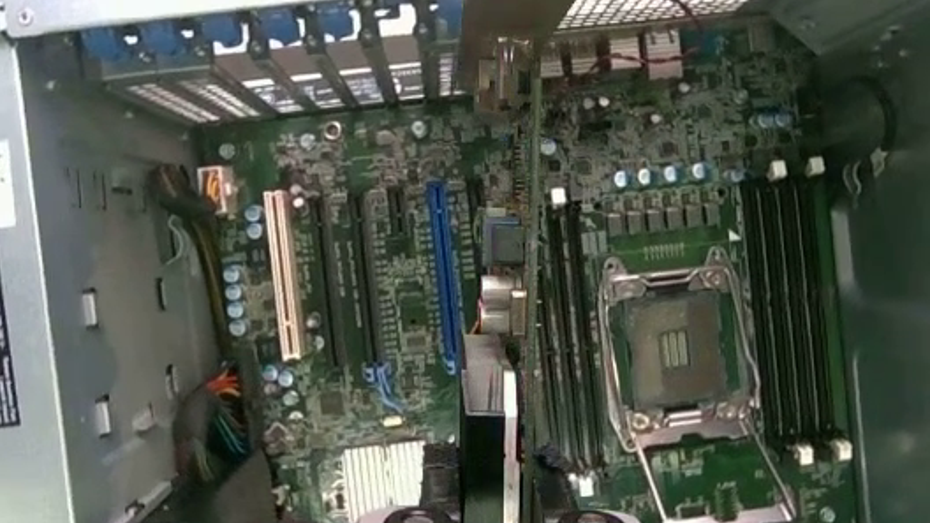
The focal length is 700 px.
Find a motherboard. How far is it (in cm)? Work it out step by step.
Pixel: (682, 400)
Edges: (254, 372), (834, 293)
Apparent span = sqrt((834 - 254)**2 + (372 - 293)**2) = 585 px
Actual span ~ 30.7 cm
Depth = focal length * actual span / apparent span = 700 * 30.7 / 585 = 36.7 cm
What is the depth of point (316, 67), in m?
0.269
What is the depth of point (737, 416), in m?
0.361
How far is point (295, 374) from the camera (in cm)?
35.8
